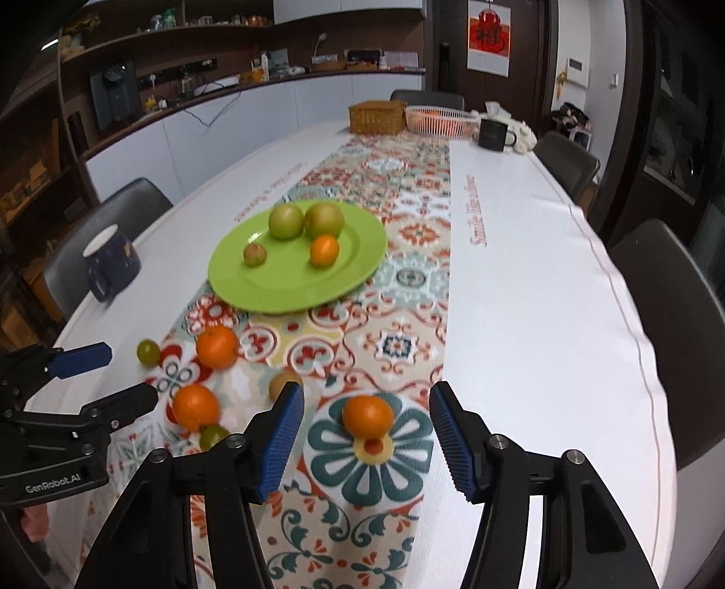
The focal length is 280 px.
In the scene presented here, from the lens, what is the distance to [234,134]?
111.3 centimetres

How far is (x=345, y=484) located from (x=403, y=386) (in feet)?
0.291

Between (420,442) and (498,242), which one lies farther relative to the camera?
(498,242)

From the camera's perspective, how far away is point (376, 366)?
228 mm

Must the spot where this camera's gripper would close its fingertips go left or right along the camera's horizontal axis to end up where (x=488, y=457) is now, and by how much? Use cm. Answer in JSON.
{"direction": "right", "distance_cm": 3.6}

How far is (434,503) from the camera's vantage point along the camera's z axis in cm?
15.3

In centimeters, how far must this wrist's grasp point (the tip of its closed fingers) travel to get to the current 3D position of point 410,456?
8.7

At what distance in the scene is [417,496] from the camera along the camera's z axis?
157 millimetres

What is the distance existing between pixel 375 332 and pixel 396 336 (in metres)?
0.019

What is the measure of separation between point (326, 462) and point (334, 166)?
56.4cm

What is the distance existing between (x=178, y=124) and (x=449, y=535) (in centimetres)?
140.9

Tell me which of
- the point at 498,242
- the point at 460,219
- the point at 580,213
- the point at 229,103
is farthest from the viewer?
the point at 229,103

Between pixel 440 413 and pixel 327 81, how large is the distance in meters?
2.066

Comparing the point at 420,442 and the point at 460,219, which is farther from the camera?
the point at 460,219

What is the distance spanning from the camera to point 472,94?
155.8 centimetres

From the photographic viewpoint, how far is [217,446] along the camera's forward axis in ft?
0.232

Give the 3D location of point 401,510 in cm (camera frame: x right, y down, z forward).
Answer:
(2.3, 13.3, 15.1)

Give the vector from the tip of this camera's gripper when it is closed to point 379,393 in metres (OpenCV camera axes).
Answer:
(0.008, 0.027, 0.082)

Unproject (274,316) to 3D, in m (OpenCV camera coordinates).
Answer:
(-0.091, 0.005, 0.266)

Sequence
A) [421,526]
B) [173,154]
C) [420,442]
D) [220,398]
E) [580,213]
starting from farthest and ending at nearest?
[173,154] > [580,213] > [220,398] > [420,442] > [421,526]

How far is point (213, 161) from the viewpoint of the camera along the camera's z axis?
105.4cm

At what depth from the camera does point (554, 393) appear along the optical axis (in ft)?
0.653

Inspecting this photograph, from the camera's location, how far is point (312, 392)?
8.39 inches

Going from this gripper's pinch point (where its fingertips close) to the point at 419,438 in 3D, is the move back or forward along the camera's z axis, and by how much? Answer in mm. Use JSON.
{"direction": "forward", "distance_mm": 56}

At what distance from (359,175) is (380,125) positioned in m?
0.389

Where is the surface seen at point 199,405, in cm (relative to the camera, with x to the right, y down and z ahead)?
(-12.3, 6.8, 17.1)

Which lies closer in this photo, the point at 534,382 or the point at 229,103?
the point at 534,382
